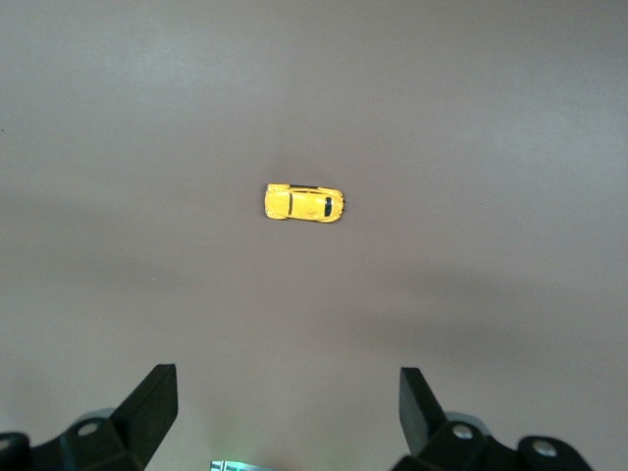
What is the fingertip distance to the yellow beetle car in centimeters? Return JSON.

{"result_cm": 35.2}

